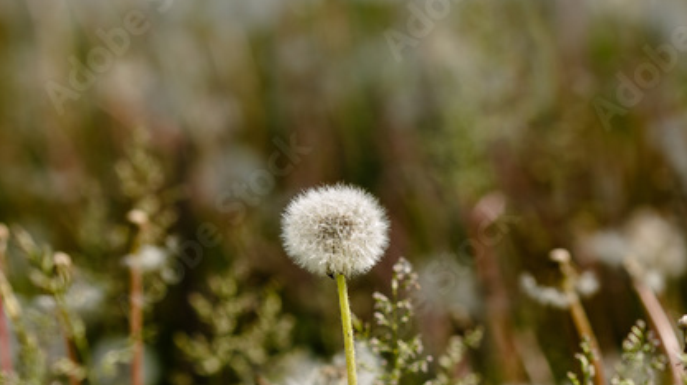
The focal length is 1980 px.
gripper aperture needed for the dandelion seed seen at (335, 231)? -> 4.2 centimetres.
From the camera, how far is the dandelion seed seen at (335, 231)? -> 79.7 centimetres.
